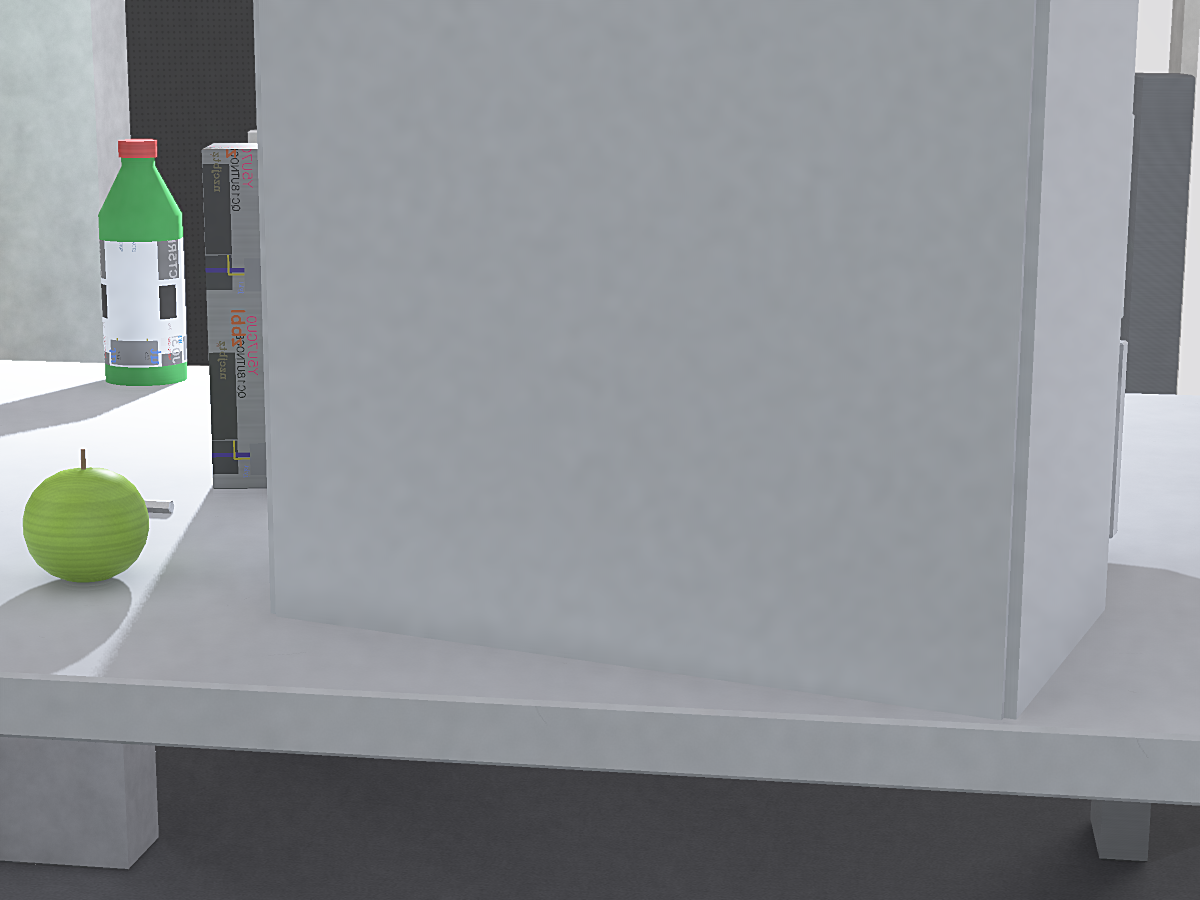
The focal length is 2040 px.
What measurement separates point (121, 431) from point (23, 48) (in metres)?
1.366

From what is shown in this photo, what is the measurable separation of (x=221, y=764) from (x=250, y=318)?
215.0cm

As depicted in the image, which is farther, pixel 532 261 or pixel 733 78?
pixel 532 261

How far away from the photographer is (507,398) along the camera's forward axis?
90.7 cm

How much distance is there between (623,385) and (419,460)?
0.110 meters

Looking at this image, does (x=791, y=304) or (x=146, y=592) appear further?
(x=146, y=592)

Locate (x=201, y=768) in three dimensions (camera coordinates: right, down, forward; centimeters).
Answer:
(-63.4, 50.6, 325.0)

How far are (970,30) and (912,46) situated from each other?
24 mm

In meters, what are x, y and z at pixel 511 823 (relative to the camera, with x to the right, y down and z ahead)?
(-0.131, 0.554, 3.029)

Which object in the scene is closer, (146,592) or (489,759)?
(489,759)

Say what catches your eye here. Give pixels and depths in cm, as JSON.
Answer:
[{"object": "bottle", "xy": [142, 274], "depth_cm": 160.5}]

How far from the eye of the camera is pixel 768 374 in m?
0.853

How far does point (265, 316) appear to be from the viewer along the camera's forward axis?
0.958m

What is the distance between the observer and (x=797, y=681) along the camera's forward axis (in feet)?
2.862

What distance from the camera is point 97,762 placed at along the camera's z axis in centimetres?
282.2

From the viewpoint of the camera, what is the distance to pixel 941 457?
828mm

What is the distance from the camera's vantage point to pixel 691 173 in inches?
33.52

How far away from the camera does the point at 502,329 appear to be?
90.2cm
